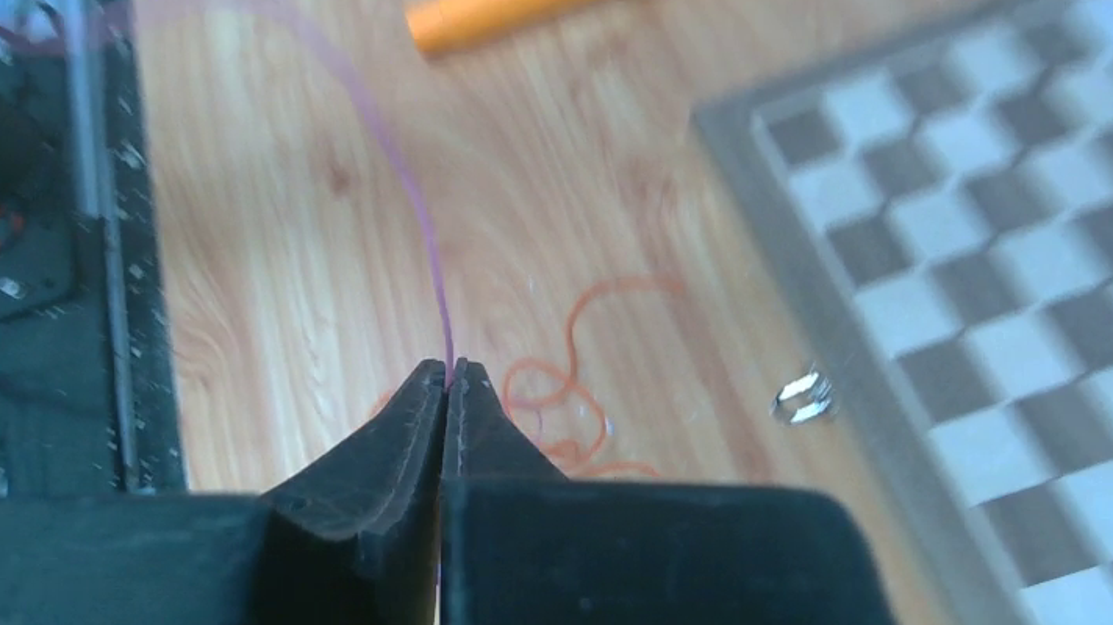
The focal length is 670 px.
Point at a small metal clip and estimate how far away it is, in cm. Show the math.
Pixel: (802, 396)
Endpoints: (778, 419), (829, 383)
Size in the image = sqrt((829 - 778)^2 + (419 - 383)^2) = 62 px
Physical size ≈ 2.7 cm
Distance from the camera = focal length * physical size / size in the image = 670 * 2.7 / 62 = 29.2 cm
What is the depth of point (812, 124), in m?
0.31
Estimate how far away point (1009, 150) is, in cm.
29.2
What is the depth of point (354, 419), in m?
0.34
